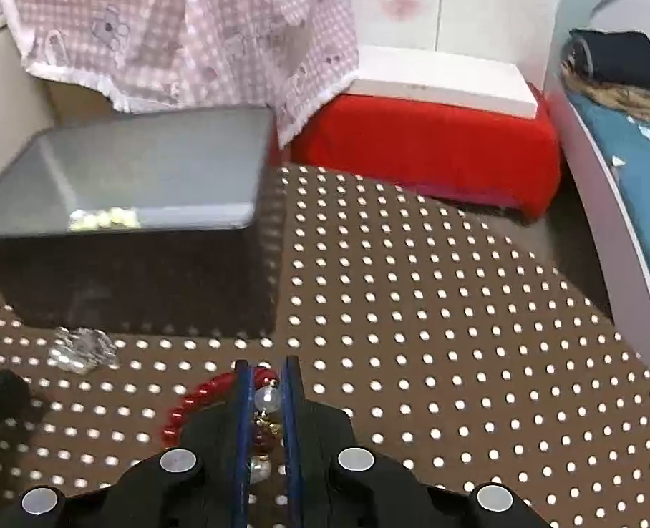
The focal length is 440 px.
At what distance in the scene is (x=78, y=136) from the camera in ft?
0.706

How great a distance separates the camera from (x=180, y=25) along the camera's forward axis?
2.005 ft

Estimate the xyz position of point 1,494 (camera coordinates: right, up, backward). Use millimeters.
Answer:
(-137, -102, -135)

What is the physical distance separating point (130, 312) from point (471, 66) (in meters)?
1.300

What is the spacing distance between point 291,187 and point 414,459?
0.178 meters

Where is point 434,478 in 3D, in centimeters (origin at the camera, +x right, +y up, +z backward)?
(4.4, -8.1, -15.3)

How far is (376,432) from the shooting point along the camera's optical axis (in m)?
0.167

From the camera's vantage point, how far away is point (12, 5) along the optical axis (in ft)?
1.976

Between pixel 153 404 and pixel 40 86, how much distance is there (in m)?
0.933

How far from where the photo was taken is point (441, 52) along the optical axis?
4.162 ft

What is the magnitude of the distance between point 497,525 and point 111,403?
167 mm

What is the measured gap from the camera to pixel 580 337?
194 mm

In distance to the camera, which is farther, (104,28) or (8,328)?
(104,28)

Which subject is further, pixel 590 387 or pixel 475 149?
pixel 475 149

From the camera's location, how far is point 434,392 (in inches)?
7.02

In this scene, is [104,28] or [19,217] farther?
[104,28]

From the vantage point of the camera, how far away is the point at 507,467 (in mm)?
154

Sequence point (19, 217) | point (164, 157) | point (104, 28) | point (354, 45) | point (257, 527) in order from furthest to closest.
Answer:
point (354, 45) → point (104, 28) → point (164, 157) → point (19, 217) → point (257, 527)

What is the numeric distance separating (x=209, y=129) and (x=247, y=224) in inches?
3.76

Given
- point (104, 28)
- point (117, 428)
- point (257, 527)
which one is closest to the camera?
point (257, 527)

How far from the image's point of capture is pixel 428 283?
0.219 meters

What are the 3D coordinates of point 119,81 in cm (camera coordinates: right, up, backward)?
(-34.2, 31.6, -65.1)

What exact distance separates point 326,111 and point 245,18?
455mm
